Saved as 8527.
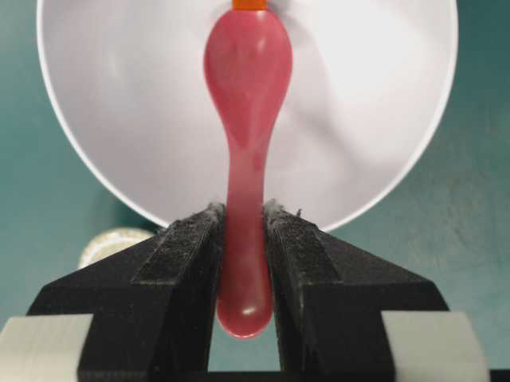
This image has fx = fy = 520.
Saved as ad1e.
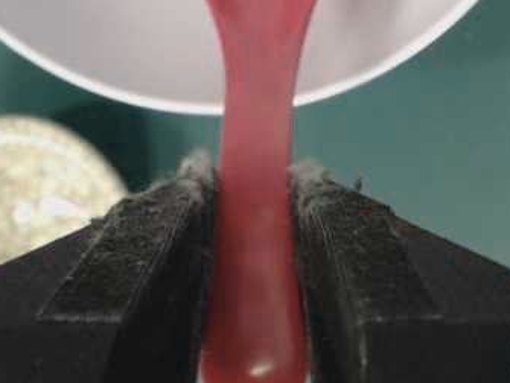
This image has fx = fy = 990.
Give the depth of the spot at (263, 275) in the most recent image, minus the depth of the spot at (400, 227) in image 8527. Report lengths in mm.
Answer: -120 mm
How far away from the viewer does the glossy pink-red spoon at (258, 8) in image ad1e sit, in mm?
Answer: 177 mm
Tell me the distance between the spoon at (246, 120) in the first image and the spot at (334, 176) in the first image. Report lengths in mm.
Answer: 62 mm
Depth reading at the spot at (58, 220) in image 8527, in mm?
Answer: 300 mm
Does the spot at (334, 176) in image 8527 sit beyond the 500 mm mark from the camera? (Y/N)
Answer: N
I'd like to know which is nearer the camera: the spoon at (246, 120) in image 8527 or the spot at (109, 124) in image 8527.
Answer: the spoon at (246, 120) in image 8527
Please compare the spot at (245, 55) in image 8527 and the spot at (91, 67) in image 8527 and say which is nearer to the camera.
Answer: the spot at (245, 55) in image 8527
